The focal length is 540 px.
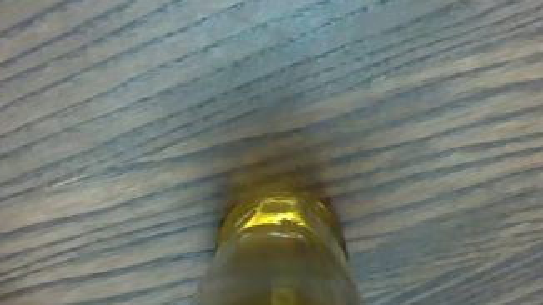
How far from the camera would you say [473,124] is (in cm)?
18.6

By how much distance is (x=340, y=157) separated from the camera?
0.616 feet

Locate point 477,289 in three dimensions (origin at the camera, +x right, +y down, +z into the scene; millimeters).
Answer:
(74, 49, 190)

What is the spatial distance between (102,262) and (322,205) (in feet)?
0.266

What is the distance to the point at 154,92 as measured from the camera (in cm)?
18.8

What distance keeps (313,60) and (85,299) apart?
118 millimetres

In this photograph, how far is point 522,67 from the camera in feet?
0.602

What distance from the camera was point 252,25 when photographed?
0.186 meters

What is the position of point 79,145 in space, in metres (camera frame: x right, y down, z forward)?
(-0.067, -0.002, 0.191)

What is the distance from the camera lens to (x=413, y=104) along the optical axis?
0.186m

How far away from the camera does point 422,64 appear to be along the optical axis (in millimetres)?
185

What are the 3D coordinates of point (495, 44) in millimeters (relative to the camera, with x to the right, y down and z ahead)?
(77, -37, 183)

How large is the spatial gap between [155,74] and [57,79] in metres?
0.034

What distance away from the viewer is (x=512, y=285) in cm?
18.9

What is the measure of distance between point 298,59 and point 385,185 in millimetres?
53

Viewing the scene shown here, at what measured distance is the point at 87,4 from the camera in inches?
7.36

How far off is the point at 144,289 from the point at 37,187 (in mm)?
52
